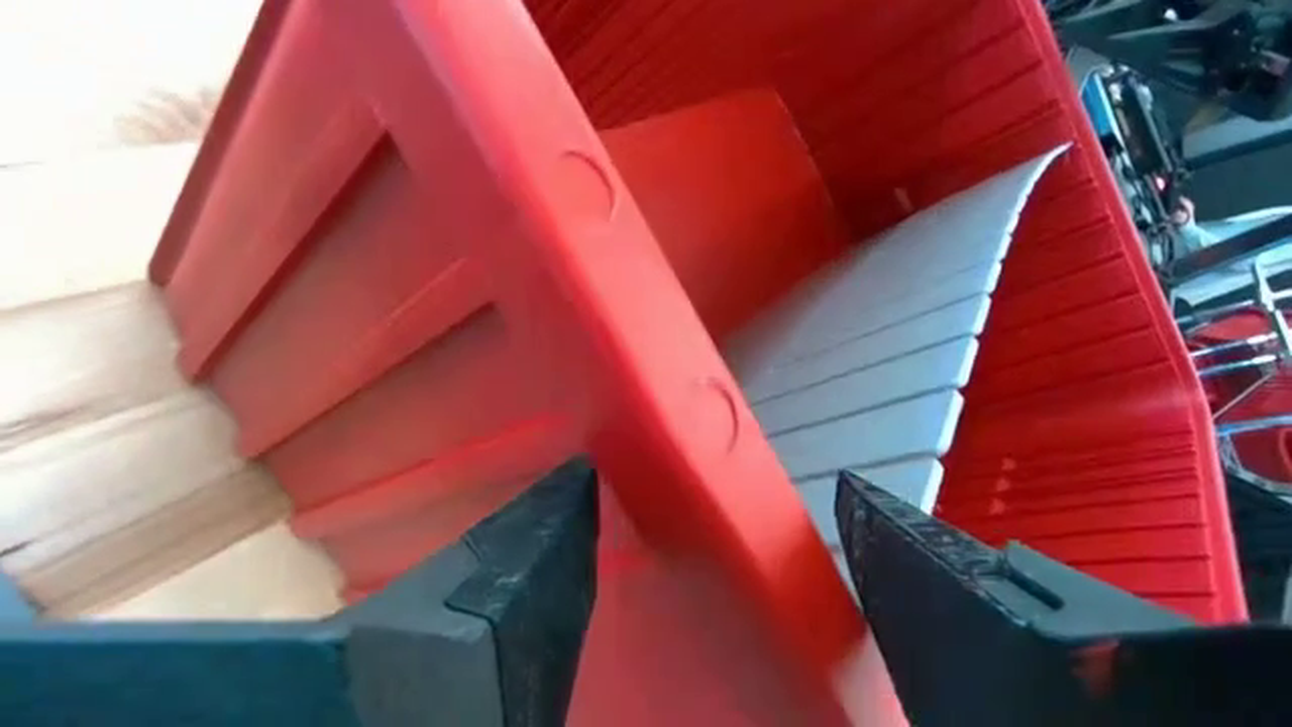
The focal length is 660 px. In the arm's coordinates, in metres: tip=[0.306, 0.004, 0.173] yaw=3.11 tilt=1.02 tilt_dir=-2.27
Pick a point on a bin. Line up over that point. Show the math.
Bin: at (521, 194)
Going straight down, the gripper lands at: (370, 552)
Gap right in the picture ≈ -0.046 m, ignoring height (the point only appears right of the landing spot because of the viewpoint)
Gap up in the picture ≈ 0.029 m
Picture right, in the arm's axes = (cos(yaw), sin(yaw)) = (cos(3.11), sin(3.11)) = (-1.000, 0.032)
Picture up, in the arm's axes = (-sin(yaw), cos(yaw)) = (-0.032, -1.000)
Move = gap right × picture right + gap up × picture up = -0.046 × (-1.000, 0.032) + 0.029 × (-0.032, -1.000) = (0.045, -0.030) m
Goal = tip + move = (0.306, 0.004) + (0.045, -0.030) = (0.351, -0.026) m
Distance to move = √(0.045² + (-0.030)²) = 0.054 m
Lined up before moving (within 0.02 m)? 0.054 ≥ 0.02, so no
